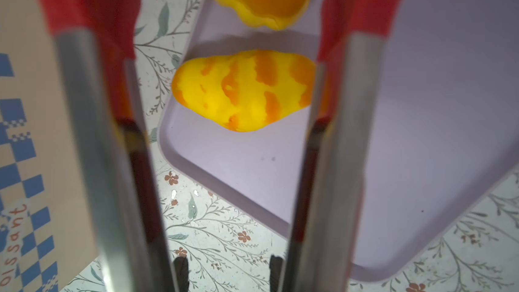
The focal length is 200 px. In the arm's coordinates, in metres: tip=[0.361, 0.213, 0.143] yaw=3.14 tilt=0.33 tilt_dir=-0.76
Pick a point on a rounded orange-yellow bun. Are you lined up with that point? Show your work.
Rounded orange-yellow bun: at (244, 90)
Where the gripper would land: (256, 174)
Offset right in the image ≈ -0.006 m
Offset up in the image ≈ 0.077 m
Image right, in the arm's axes = (cos(yaw), sin(yaw)) = (cos(3.14), sin(3.14)) = (-1.000, 0.002)
Image up, in the arm's axes = (-sin(yaw), cos(yaw)) = (-0.002, -1.000)
Move = offset right · image right + offset up · image up = -0.006 · (-1.000, 0.002) + 0.077 · (-0.002, -1.000) = (0.006, -0.077) m
Target = tip + move = (0.361, 0.213) + (0.006, -0.077) = (0.367, 0.136) m
Distance to move = √(0.006² + (-0.077)²) = 0.077 m
Lined up (within 0.02 m)? 0.077 ≥ 0.02, so no
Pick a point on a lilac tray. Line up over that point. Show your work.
Lilac tray: at (447, 140)
Where the gripper would land: (256, 174)
Offset right in the image ≈ 0.154 m
Offset up in the image ≈ 0.039 m
Image right, in the arm's axes = (cos(yaw), sin(yaw)) = (cos(3.14), sin(3.14)) = (-1.000, 0.002)
Image up, in the arm's axes = (-sin(yaw), cos(yaw)) = (-0.002, -1.000)
Move = offset right · image right + offset up · image up = 0.154 · (-1.000, 0.002) + 0.039 · (-0.002, -1.000) = (-0.154, -0.039) m
Target = tip + move = (0.361, 0.213) + (-0.154, -0.039) = (0.207, 0.174) m
Distance to move = √((-0.154)² + (-0.039)²) = 0.159 m
Lined up already (within 0.02 m)? 0.159 ≥ 0.02, so no
